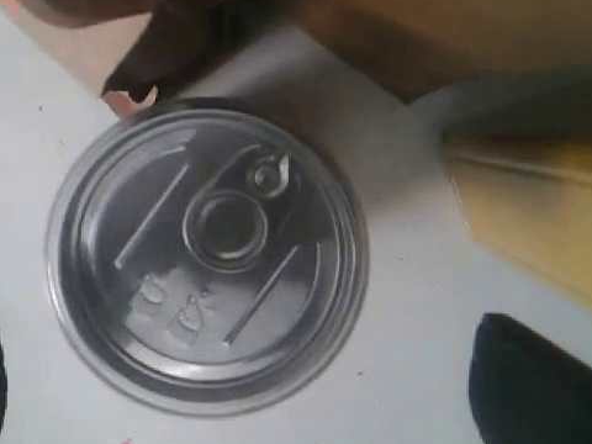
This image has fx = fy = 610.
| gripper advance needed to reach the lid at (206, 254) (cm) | 3.3 |
